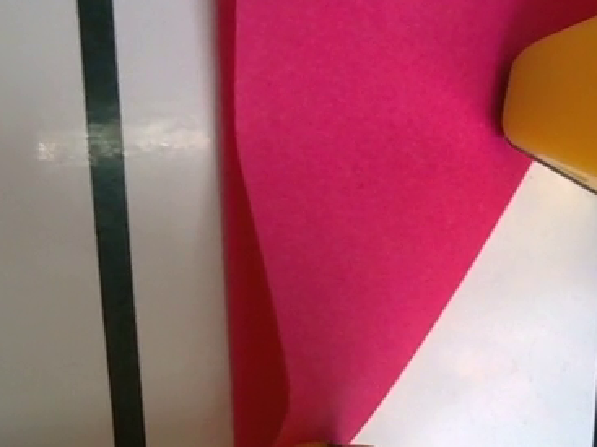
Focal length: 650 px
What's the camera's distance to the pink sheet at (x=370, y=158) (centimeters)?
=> About 9.4cm
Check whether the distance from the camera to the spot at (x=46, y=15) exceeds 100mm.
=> No
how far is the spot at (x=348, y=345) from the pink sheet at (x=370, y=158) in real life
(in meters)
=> About 0.028m
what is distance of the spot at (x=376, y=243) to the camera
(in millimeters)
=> About 97mm
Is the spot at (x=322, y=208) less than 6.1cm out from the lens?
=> No
